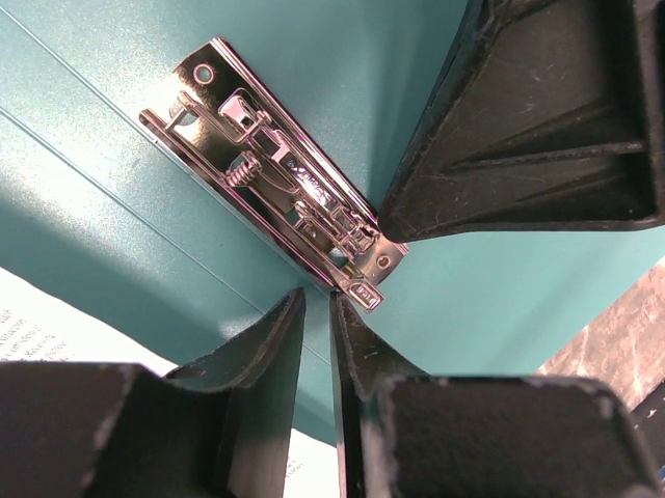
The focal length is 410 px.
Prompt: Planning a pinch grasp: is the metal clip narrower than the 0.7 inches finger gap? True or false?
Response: False.

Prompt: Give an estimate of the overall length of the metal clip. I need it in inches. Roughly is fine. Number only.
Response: 4

